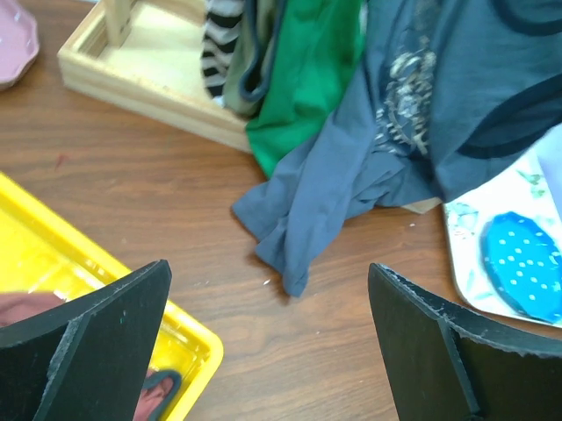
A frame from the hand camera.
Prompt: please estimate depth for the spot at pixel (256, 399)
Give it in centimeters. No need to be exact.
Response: 36

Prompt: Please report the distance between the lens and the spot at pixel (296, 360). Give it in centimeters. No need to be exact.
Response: 40

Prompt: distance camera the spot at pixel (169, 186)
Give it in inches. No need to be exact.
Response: 17

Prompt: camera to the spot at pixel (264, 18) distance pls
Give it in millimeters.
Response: 338

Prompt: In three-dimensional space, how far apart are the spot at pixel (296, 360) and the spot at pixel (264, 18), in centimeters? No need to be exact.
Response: 37

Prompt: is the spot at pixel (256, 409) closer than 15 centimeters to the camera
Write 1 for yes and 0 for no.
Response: 0

